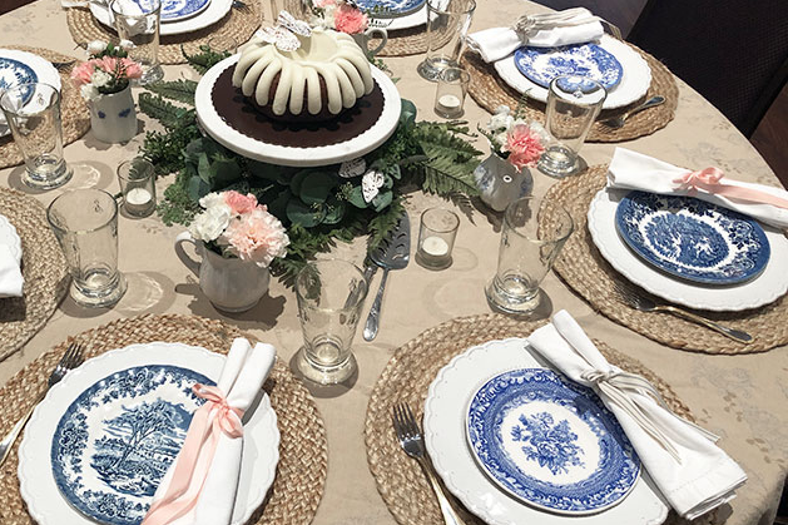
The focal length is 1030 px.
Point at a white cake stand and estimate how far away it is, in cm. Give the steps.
Pixel: (293, 152)
Edge pixels: (198, 122), (391, 134)
Size in the image = sqrt((391 - 198)^2 + (134 - 122)^2) = 193 px
Real size: about 26.2 cm
Depth = focal length * real size / size in the image = 1030 * 26.2 / 193 = 139.8 cm
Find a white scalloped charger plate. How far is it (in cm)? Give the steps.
Pixel: (82, 380)
Edge pixels: (19, 480), (274, 412)
Size in the image = sqrt((274 - 19)^2 + (480 - 412)^2) = 264 px
Real size: about 29.0 cm
Depth = focal length * real size / size in the image = 1030 * 29.0 / 264 = 113.1 cm
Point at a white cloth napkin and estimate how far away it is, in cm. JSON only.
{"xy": [223, 467], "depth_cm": 109.5}
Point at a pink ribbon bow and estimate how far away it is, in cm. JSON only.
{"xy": [186, 474], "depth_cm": 108.6}
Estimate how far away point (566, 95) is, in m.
1.522
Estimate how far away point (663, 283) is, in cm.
136.0
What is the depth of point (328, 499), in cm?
114.3
